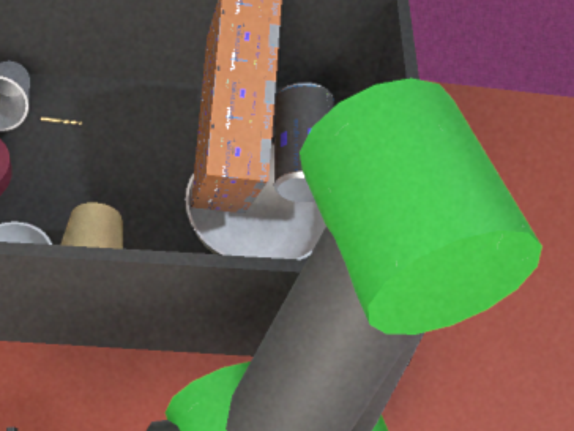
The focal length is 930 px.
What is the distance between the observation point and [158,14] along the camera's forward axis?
1.108 m

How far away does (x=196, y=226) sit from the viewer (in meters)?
1.029

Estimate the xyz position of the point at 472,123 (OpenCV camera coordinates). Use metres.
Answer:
(0.235, -0.118, 1.215)

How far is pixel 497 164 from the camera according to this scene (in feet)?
3.869

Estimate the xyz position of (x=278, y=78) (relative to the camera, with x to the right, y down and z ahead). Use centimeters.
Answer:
(-1.1, -17.8, 120.1)

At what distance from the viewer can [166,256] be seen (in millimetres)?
850

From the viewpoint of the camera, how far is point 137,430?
36.62 inches

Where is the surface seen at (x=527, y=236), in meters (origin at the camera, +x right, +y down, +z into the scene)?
(0.125, 0.010, 0.505)

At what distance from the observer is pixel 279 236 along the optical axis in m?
1.075

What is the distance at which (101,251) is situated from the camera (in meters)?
0.845

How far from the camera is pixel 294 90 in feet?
3.424

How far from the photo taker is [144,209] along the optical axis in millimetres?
1081
